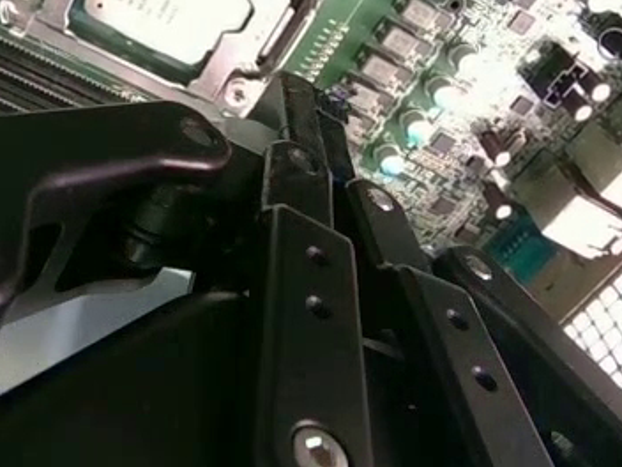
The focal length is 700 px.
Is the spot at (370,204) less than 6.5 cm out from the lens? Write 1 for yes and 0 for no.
0
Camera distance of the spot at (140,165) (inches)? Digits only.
3.8
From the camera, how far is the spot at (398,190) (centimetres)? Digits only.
24.9
